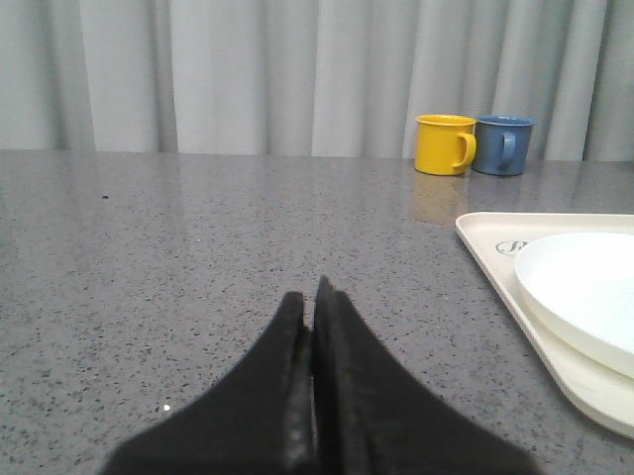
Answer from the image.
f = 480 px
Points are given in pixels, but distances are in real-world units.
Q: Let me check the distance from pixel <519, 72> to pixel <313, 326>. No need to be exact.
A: The distance separating pixel <519, 72> and pixel <313, 326> is roughly 67 centimeters.
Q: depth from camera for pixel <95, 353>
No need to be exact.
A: Seen from the camera, pixel <95, 353> lies at a depth of 27 centimeters.
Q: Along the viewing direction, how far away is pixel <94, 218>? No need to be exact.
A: The estimated depth of pixel <94, 218> from the camera is 47 centimeters.
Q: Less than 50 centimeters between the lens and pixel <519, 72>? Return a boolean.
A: false
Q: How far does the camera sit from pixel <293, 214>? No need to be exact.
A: The range from the camera to pixel <293, 214> is 49 centimeters.
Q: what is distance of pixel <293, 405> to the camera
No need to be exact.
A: From the lens, pixel <293, 405> is about 7 centimeters away.
